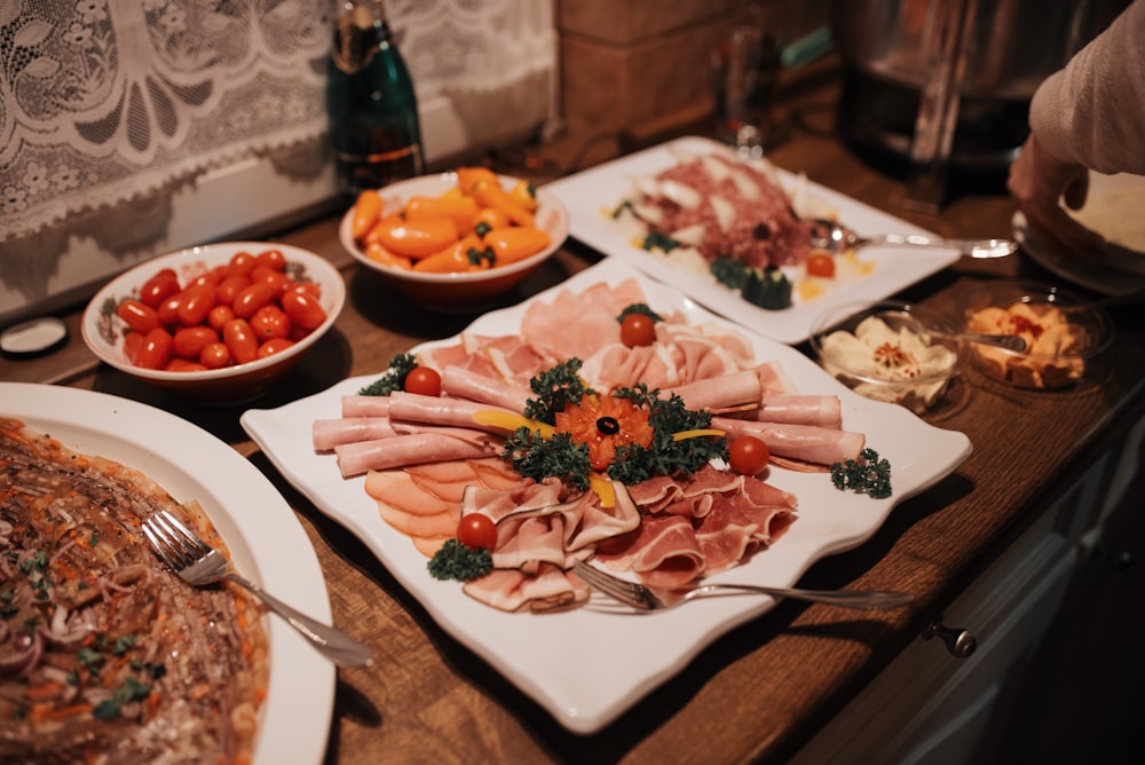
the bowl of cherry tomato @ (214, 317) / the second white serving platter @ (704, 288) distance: 34 cm
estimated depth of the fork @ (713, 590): 60 cm
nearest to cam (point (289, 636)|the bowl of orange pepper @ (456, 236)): point (289, 636)
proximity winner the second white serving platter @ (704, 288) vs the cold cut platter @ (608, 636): the cold cut platter
